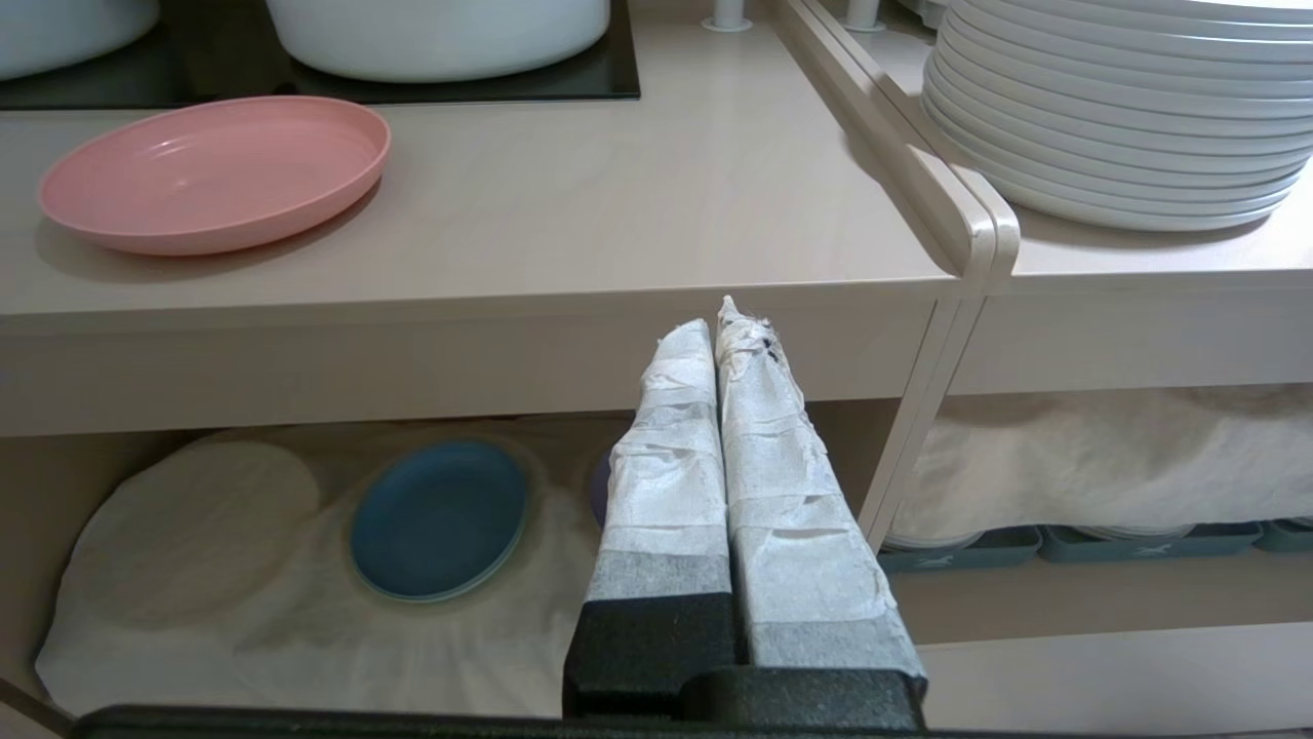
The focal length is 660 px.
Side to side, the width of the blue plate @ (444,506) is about 19.4 centimetres.
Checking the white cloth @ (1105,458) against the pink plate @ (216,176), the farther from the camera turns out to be the white cloth.
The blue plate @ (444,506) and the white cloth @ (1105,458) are 69.9 centimetres apart.
